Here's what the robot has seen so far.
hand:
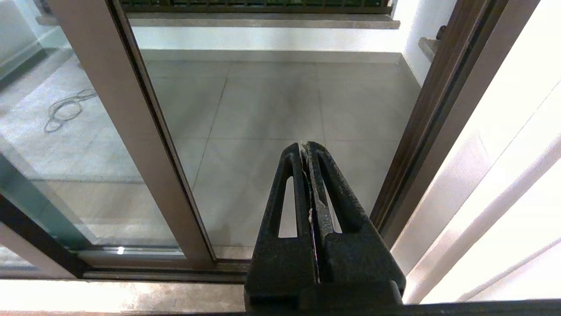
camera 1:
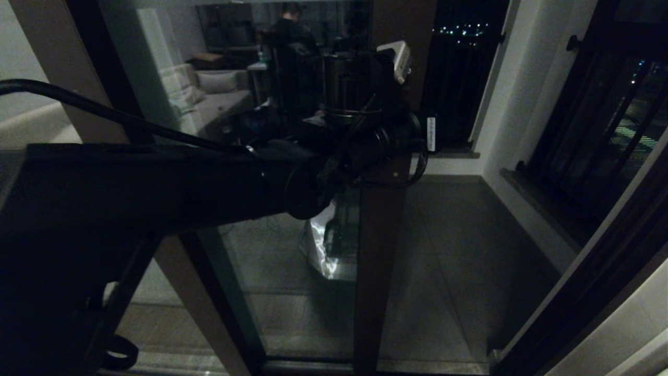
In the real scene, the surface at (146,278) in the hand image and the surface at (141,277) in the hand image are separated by 2.2 centimeters, point to point.
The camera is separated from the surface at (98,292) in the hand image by 109.2 centimeters.
